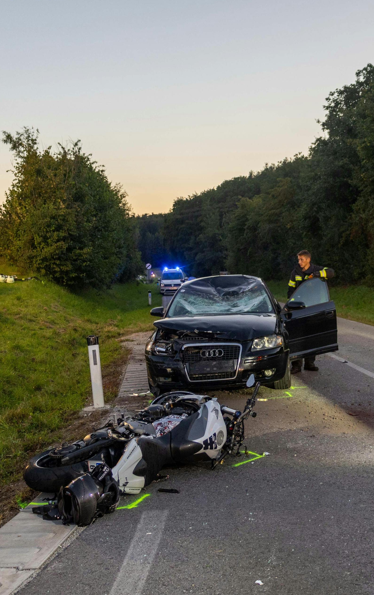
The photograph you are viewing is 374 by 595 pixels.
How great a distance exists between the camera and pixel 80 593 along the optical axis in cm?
280

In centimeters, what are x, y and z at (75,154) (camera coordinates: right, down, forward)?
(-696, -890, 3285)

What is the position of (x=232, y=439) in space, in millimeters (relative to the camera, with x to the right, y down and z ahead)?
(424, 1315, 4873)

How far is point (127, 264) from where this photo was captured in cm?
5372

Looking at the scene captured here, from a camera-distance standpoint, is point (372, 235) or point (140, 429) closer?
point (140, 429)

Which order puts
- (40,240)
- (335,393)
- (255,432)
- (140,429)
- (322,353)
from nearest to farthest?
(140,429) → (255,432) → (335,393) → (322,353) → (40,240)

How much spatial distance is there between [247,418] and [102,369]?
5.49 meters

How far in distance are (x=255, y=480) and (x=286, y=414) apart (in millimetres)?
2137

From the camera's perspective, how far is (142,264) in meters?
58.4

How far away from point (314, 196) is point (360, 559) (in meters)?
33.2

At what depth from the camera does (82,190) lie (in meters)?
31.3

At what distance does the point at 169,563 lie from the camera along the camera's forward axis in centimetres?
303

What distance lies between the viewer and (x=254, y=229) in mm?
64651

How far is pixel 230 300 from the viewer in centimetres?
784

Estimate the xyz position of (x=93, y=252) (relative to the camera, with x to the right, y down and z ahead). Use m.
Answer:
(-5.40, -2.61, 30.56)

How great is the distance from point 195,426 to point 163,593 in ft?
5.65

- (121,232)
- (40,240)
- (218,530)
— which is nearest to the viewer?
(218,530)

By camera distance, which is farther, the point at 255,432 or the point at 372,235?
the point at 372,235

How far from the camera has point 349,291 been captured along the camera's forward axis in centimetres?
3058

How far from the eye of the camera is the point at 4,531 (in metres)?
3.65

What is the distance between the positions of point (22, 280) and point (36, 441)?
20.4 metres

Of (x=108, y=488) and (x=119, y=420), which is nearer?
(x=108, y=488)

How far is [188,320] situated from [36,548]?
376 centimetres
